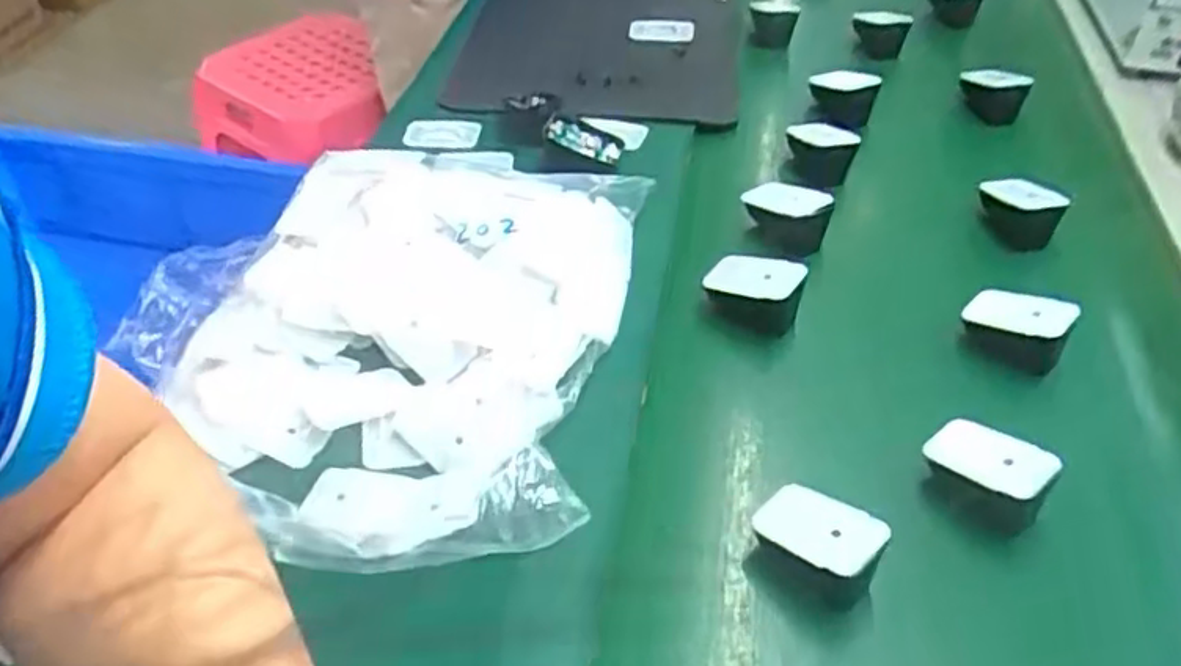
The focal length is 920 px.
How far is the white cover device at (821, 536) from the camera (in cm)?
51.6
